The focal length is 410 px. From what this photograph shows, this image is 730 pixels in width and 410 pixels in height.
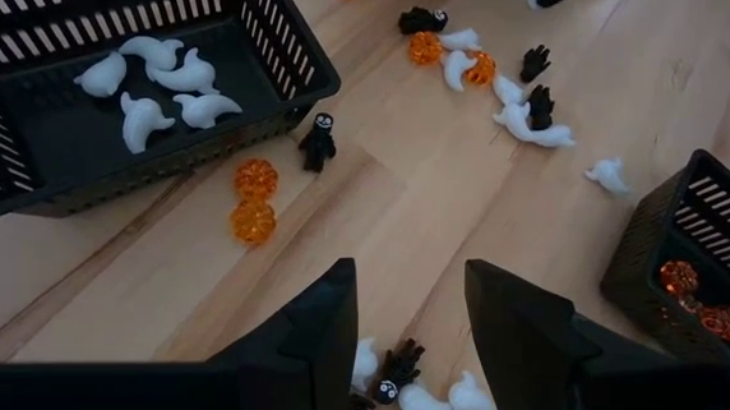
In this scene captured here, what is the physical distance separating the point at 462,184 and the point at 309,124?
103mm

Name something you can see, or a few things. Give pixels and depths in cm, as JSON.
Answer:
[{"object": "baskets", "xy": [47, 167], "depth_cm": 20.5}, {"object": "black figures", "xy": [315, 138], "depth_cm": 23.9}, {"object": "orange pumpkins", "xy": [254, 179], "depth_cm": 22.4}, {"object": "white ghosts", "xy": [193, 74], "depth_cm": 23.1}]

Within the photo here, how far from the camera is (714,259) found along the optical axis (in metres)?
0.285

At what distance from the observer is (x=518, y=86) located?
0.996ft

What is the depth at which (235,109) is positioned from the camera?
0.778ft

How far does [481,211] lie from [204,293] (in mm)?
168

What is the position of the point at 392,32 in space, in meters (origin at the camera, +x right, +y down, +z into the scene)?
(0.020, -0.121, 0.291)

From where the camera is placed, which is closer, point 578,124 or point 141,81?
point 141,81

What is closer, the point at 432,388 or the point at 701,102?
the point at 432,388

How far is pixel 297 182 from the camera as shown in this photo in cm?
23.8

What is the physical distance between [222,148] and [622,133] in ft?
0.963

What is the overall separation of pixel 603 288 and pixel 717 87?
0.259m

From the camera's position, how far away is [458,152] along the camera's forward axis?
0.891ft

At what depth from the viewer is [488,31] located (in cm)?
31.5

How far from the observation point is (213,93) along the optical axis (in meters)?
0.238

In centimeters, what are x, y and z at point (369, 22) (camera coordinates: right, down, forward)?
(0.3, -12.8, 29.0)

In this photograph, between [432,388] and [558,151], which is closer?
[432,388]

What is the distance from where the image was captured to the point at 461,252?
248mm
